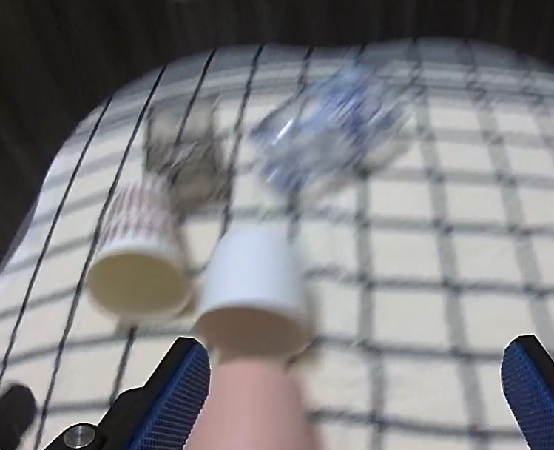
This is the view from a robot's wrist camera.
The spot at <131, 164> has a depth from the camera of 448 mm.
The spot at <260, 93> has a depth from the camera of 486 mm.
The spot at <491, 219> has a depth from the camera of 324 mm.
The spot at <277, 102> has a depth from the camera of 470 mm.
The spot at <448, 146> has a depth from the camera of 383 mm.
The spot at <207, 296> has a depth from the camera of 256 mm.
